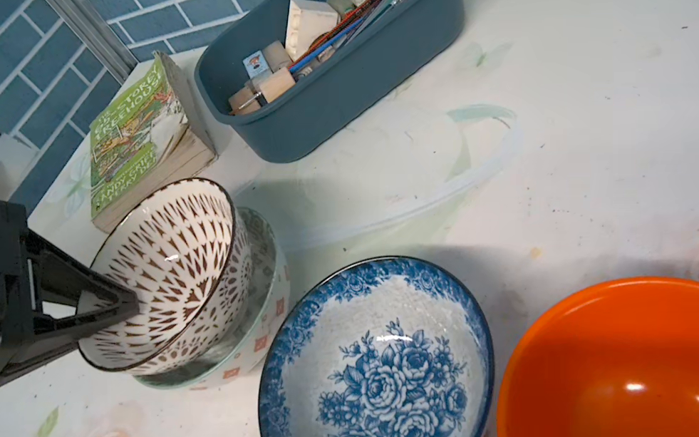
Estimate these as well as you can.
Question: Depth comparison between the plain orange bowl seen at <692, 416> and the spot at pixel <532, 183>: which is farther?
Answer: spot at pixel <532, 183>

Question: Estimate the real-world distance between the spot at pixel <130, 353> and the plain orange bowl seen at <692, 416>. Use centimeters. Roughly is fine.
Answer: 28

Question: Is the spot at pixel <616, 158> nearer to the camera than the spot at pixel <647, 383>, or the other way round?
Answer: spot at pixel <647, 383>

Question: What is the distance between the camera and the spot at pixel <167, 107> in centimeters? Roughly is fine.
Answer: 51

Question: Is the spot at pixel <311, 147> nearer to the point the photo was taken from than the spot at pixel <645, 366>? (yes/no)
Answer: no

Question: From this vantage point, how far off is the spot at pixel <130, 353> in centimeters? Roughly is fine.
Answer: 28

